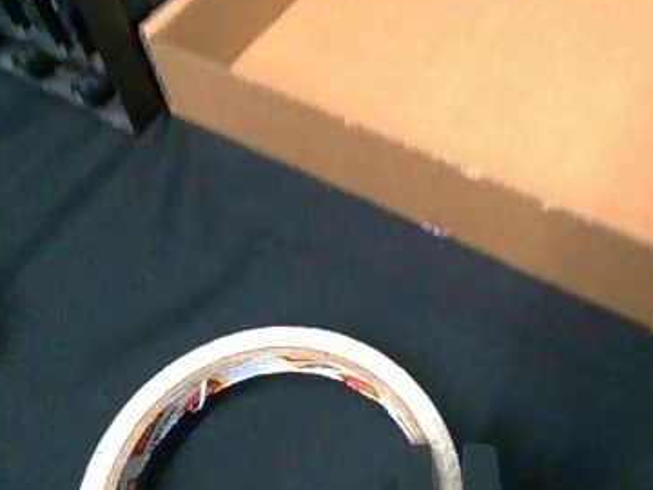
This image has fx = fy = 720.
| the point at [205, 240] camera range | 9.9 inches |
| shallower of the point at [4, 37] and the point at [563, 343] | the point at [563, 343] |
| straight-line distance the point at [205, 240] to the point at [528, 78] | 5.5 inches |
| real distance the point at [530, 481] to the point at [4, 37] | 10.4 inches |
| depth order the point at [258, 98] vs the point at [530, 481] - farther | the point at [258, 98] |
